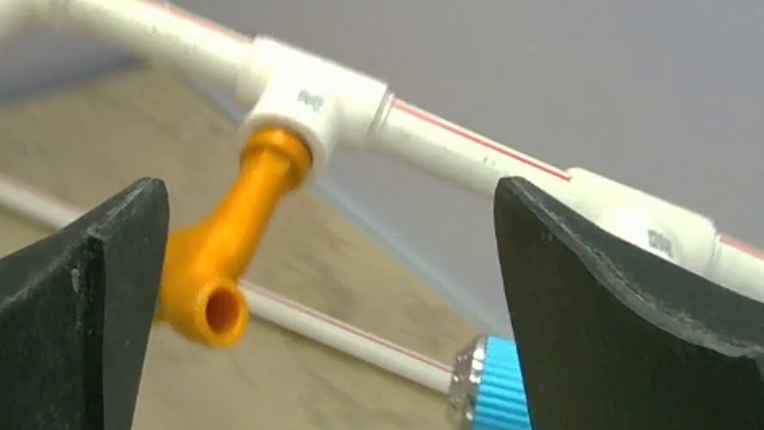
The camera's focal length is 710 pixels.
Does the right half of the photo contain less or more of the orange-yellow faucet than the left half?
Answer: less
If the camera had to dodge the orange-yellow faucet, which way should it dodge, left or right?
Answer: right
